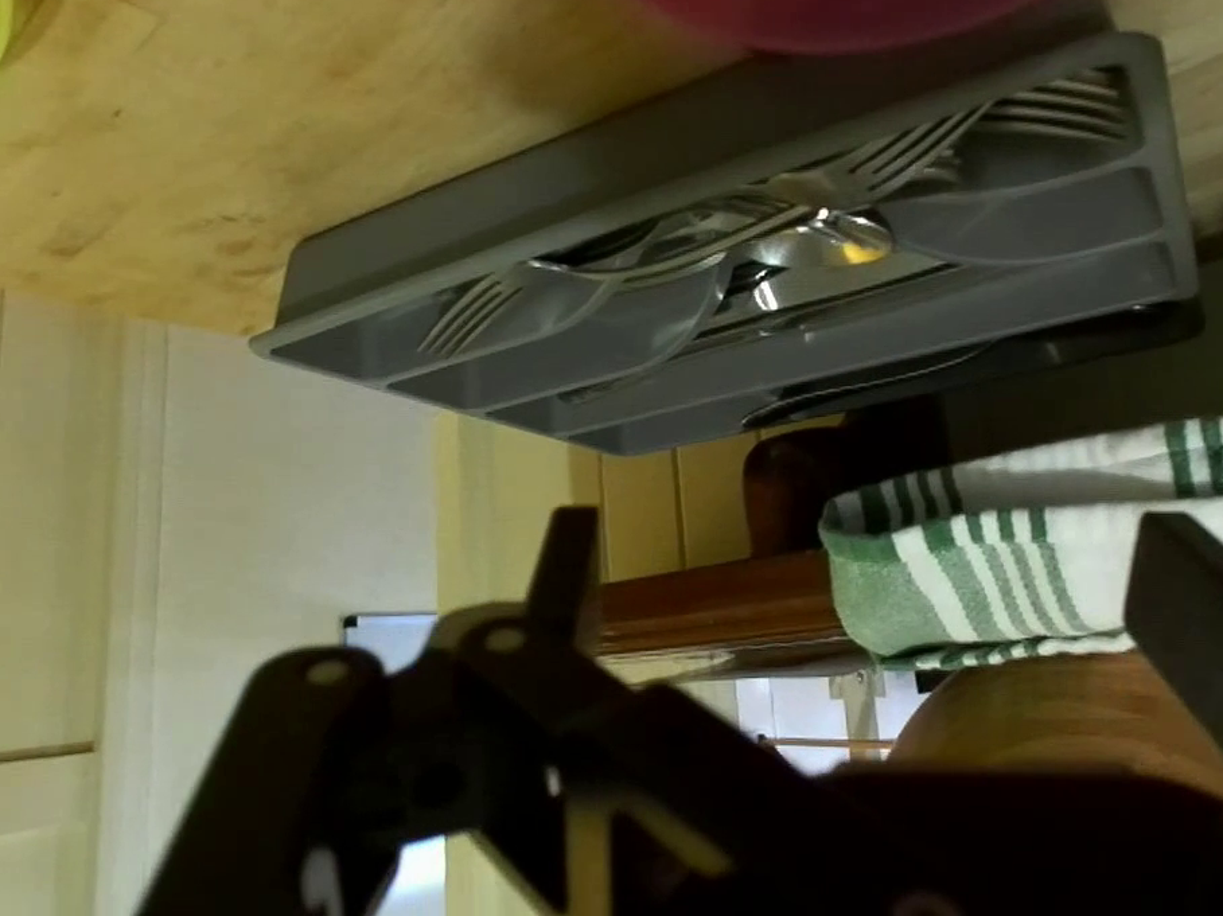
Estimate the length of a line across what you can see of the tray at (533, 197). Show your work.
True size ≈ 31.0 cm
Edge pixels: (255, 351), (1179, 155)
Size in pixels = √((1179 - 255)² + (351 - 155)²) = 945 px
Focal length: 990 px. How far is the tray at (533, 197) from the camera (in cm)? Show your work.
Distance from the camera = focal length × true size / size in pixels = 990 × 31.0 / 945 = 32.5 cm
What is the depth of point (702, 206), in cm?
31.8
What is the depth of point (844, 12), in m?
0.131
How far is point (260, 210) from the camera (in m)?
0.351
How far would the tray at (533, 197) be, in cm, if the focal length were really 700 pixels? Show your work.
Distance from the camera = focal length × true size / size in pixels = 700 × 31.0 / 945 = 23.0 cm
